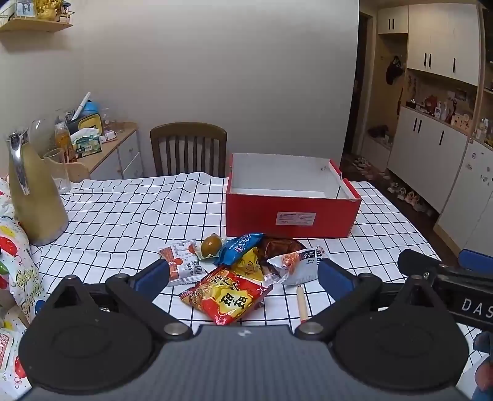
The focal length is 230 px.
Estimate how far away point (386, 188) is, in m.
2.288
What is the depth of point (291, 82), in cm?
113.3
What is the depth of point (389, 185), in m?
2.255
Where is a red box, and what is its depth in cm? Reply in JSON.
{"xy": [293, 213], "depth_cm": 44.7}
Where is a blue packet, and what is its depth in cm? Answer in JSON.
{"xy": [239, 248], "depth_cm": 38.9}
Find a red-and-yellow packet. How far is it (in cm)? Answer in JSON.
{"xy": [226, 298], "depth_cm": 31.8}
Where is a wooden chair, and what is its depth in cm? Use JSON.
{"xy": [189, 148], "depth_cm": 127.0}
